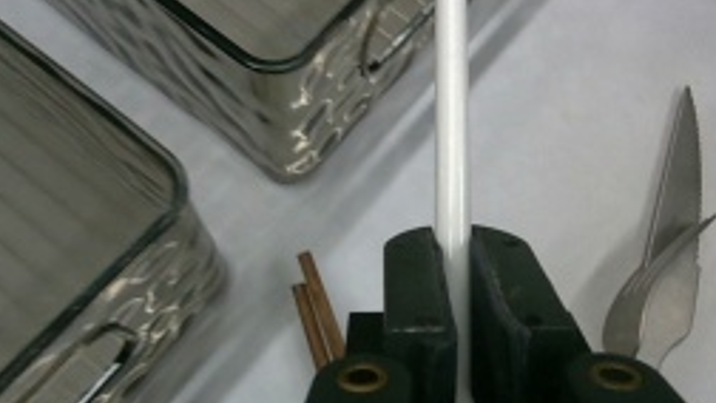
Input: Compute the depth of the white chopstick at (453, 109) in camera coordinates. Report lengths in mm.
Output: 94
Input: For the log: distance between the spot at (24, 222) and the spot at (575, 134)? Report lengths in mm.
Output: 192
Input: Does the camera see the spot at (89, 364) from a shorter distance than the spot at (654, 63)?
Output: yes
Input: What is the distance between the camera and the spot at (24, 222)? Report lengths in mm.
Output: 204
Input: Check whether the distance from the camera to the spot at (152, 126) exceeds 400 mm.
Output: no
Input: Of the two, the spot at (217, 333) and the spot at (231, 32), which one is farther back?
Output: spot at (231, 32)
